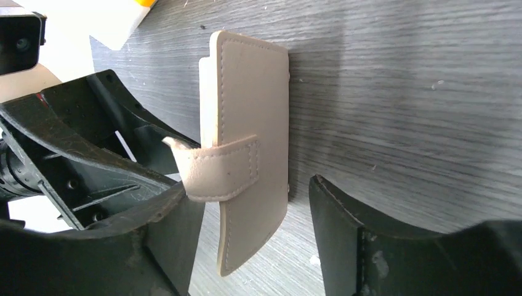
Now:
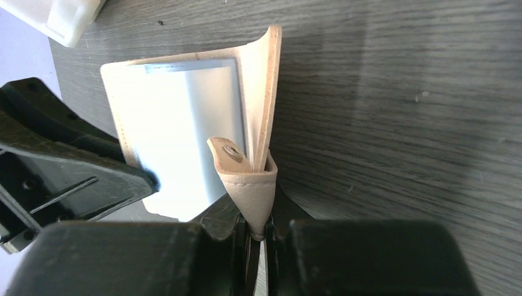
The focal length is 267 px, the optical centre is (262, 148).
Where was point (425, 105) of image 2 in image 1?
[440, 92]
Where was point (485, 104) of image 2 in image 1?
[492, 89]
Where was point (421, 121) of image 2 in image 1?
[437, 105]
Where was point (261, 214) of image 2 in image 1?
moved
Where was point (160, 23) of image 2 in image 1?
[203, 27]
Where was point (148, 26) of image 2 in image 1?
[190, 30]
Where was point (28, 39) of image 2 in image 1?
[72, 45]
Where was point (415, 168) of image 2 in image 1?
[431, 146]
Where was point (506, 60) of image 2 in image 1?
[509, 52]
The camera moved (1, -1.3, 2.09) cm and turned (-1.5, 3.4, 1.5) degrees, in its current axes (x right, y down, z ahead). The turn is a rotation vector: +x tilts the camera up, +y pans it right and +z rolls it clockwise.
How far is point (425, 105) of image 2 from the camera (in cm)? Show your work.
Match in image 1: (440, 92)
Lens distortion: small
Without the rotation = (440, 92) rotated by (1.5, -3.4, -1.5) degrees = (417, 83)
Parallax in y = 83 − 105 = -22 px
Pixels from centre = 83 − 148 = -65 px
Depth = (focal length × move down − pixels from centre × move ahead) ÷ parallax = (267 × (-1.3) − (-65) × 2.09) ÷ (-22) = (-347.1 − (-135.85)) ÷ (-22) = -211.25 ÷ (-22) = 9.6 cm
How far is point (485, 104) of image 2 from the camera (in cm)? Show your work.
Match in image 1: (492, 89)
Lens distortion: small
Without the rotation = (492, 89) rotated by (1.5, -3.4, -1.5) degrees = (465, 79)
Parallax in y = 79 − 104 = -25 px
Pixels from centre = 79 − 148 = -69 px
Depth = (focal length × move down − pixels from centre × move ahead) ÷ parallax = (267 × (-1.3) − (-69) × 2.09) ÷ (-25) = (-347.1 − (-144.21)) ÷ (-25) = -202.89 ÷ (-25) = 8.1 cm
